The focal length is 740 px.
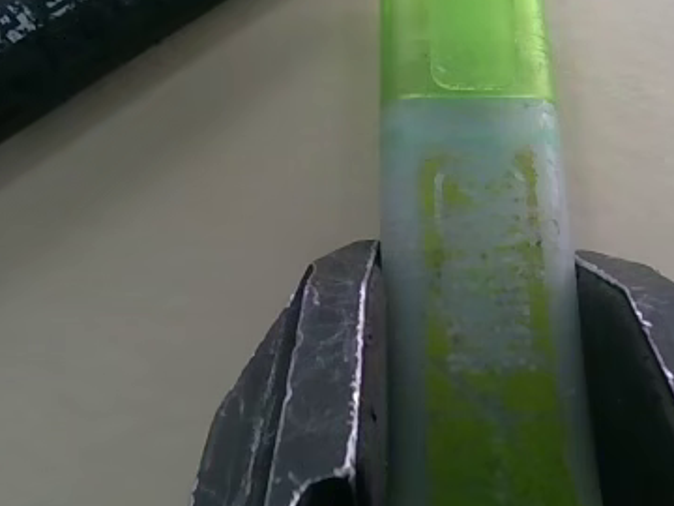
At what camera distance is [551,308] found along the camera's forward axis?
3.28 inches

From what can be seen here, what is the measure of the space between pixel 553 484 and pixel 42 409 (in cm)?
6.5

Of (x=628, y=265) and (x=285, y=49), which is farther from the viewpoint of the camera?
(x=285, y=49)

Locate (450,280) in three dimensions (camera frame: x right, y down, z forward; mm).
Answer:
(13, 3, 85)

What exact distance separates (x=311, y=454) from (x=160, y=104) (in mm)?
72

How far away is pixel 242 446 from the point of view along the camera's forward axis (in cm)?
6.4

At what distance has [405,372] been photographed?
0.271ft

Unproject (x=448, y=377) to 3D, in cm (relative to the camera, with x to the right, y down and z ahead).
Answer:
(1.2, 1.3, 8.1)

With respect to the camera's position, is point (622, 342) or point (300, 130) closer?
point (622, 342)

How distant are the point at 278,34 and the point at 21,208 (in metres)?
0.05

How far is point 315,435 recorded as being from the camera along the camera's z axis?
0.209 feet

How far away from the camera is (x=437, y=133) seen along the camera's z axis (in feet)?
0.30

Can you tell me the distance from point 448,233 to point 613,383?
0.03 metres

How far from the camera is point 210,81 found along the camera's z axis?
11.8 cm

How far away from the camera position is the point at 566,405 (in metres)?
0.08

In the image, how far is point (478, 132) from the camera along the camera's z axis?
0.09 meters

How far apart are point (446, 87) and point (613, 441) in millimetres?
47

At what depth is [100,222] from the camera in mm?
110

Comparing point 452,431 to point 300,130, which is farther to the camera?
point 300,130

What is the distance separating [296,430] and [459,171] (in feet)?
0.13

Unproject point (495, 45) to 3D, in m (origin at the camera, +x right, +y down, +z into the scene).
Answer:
(0.021, -0.028, 0.096)
